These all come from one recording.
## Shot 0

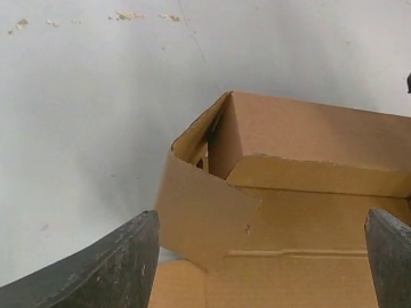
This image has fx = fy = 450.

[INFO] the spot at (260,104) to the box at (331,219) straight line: 5.0 inches.
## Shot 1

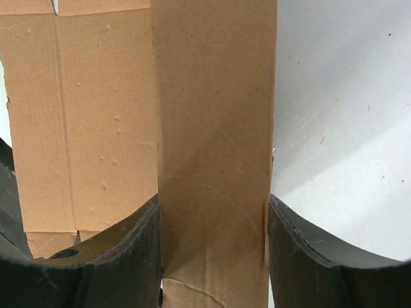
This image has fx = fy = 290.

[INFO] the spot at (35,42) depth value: 9.2 inches.
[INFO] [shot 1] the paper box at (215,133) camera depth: 5.1 inches.
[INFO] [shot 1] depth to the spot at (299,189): 10.0 inches.
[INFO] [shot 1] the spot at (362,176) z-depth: 9.8 inches.
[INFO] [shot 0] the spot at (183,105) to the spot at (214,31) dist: 3.7 inches.
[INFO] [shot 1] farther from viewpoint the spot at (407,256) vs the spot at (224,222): The spot at (407,256).
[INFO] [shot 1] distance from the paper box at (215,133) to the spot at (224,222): 1.6 inches.
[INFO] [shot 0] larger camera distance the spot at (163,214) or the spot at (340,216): The spot at (340,216).
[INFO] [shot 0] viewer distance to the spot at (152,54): 14.6 inches.
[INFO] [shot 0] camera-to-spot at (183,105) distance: 13.7 inches.
